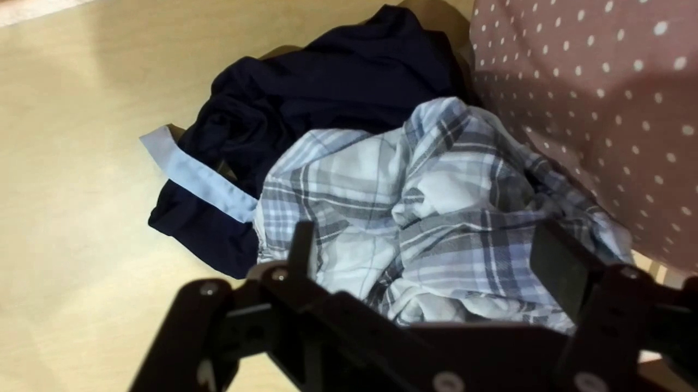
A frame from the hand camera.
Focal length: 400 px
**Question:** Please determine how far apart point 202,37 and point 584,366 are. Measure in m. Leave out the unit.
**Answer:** 0.378

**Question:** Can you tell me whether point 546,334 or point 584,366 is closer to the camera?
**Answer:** point 584,366

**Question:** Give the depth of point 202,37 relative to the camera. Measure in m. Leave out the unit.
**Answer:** 0.359

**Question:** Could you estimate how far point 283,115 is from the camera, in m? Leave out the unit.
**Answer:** 0.325

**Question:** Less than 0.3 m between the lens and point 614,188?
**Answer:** yes

